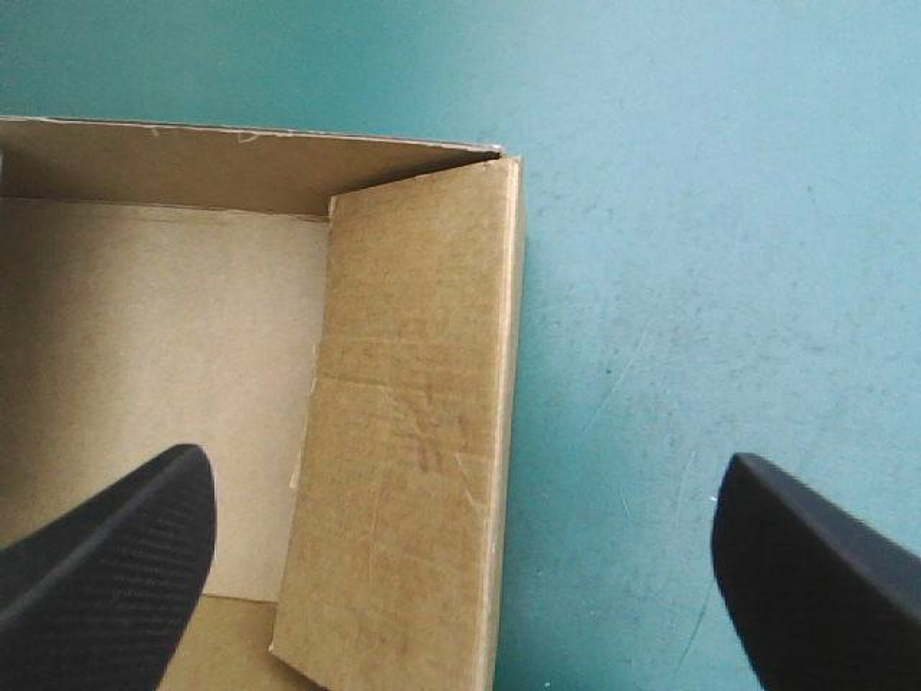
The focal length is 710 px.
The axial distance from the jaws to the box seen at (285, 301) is 21 cm.
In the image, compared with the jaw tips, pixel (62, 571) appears lower.
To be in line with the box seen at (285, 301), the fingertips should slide 8 cm left.
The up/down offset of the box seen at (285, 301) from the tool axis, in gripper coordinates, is 4 cm down.
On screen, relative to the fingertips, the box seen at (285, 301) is higher.
